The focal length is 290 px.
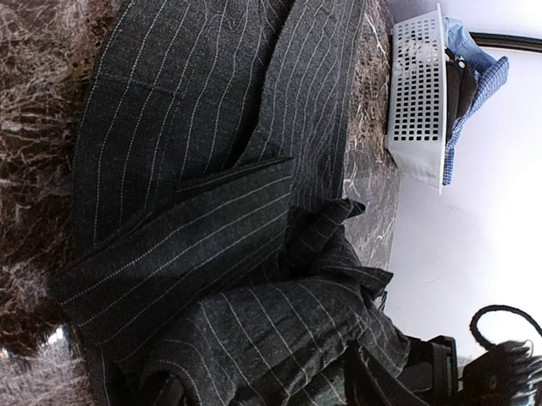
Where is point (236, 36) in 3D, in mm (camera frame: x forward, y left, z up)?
(119, 12, 77)

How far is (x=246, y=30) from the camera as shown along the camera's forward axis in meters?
0.120

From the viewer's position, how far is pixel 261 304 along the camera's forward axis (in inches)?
4.64

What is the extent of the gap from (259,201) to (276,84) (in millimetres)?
60

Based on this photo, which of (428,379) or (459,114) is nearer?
(428,379)

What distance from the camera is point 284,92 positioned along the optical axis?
0.146 metres

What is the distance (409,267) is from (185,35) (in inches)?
31.50

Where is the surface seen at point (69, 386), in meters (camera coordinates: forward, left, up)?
(0.089, 0.084, -0.079)

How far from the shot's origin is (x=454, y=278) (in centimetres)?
64.9

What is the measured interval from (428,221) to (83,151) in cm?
78.4

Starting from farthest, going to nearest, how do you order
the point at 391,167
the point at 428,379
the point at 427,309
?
the point at 427,309 → the point at 391,167 → the point at 428,379

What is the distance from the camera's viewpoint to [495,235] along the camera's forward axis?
578 mm

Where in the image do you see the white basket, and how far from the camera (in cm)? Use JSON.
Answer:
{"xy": [415, 101], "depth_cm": 41.9}

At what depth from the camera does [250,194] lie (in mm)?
133

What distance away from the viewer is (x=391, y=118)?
17.79 inches

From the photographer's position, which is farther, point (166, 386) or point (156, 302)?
point (156, 302)

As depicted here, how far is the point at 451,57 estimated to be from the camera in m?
0.404

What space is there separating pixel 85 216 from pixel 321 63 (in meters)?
0.162
